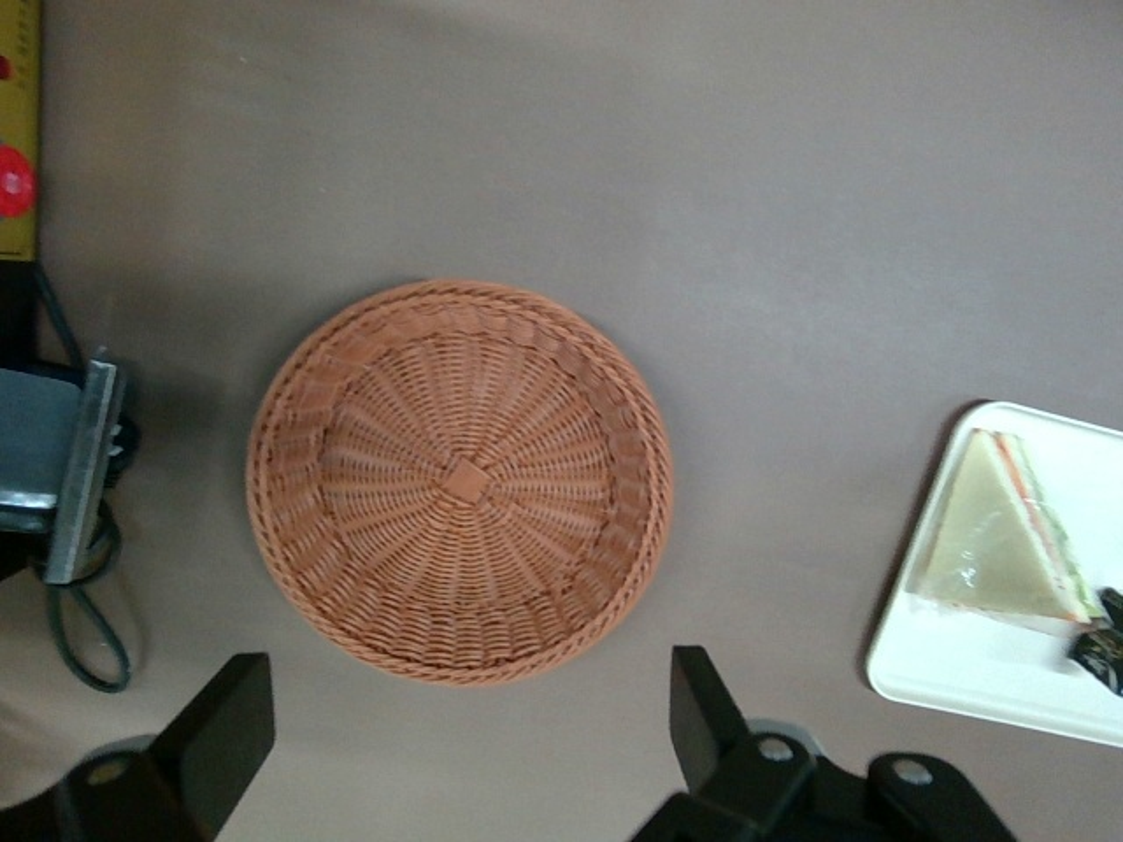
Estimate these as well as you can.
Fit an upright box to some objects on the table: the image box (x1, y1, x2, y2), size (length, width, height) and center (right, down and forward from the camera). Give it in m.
- round wicker basket: [247, 279, 672, 684], [0.284, 0.282, 0.061], [-0.070, 0.047, 0.497] m

